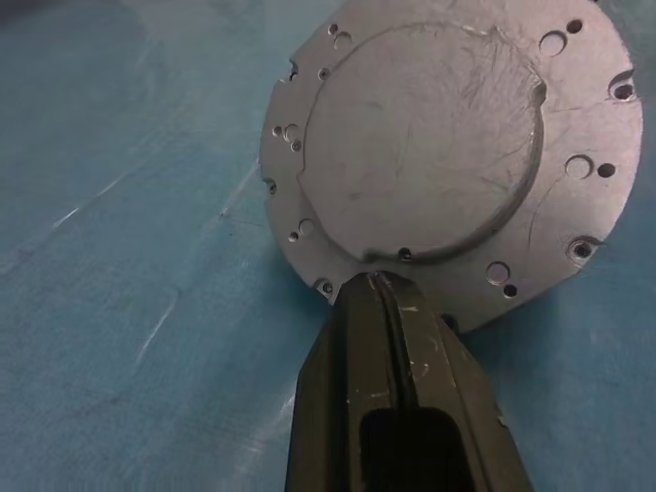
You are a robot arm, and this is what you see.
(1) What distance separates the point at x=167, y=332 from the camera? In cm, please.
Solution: 13
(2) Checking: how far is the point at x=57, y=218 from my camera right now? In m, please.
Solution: 0.17
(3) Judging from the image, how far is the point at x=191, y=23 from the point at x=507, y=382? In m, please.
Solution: 0.35
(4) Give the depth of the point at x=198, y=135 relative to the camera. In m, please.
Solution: 0.21
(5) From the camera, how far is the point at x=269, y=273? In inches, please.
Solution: 6
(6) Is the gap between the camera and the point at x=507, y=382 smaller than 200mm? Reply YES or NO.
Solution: YES
